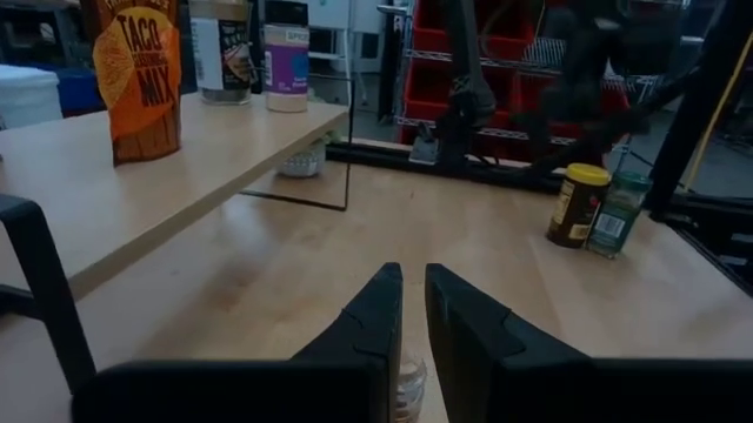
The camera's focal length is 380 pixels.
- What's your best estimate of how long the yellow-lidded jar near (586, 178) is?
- 108mm.
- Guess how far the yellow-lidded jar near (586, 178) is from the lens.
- 464mm.
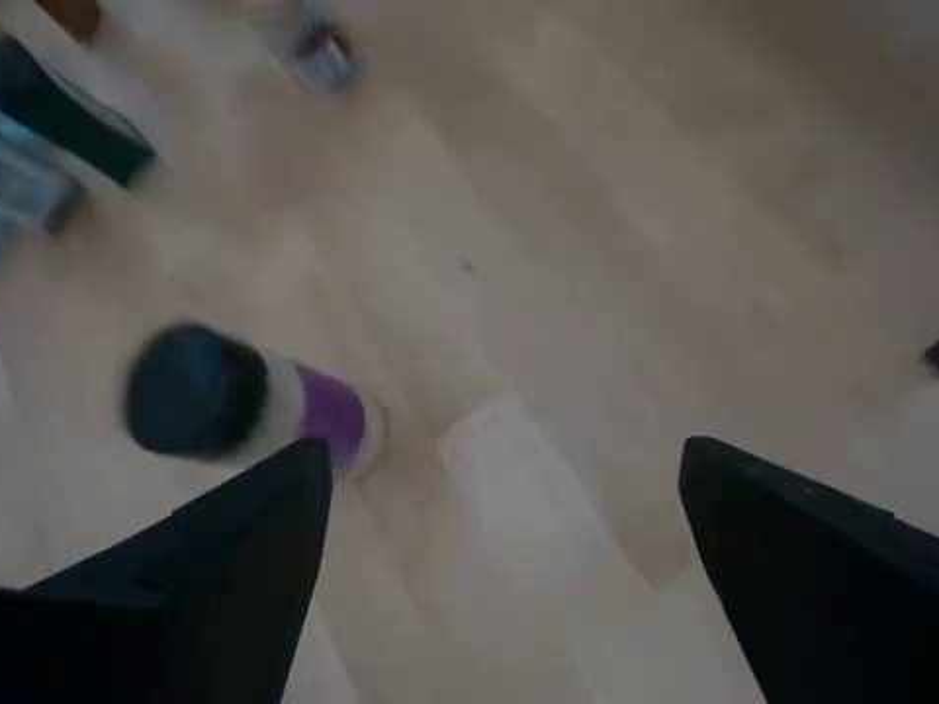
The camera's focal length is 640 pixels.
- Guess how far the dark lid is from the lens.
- 199mm.
